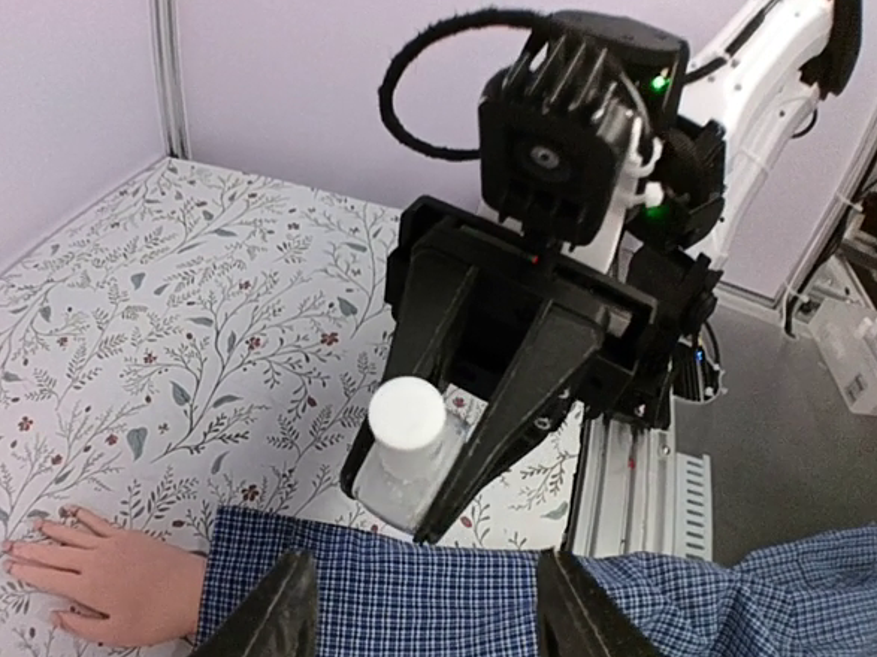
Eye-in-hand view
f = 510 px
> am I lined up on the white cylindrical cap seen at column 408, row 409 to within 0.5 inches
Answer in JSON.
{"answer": false}
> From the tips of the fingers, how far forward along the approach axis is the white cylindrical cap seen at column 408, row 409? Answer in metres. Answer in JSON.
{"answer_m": 0.022}
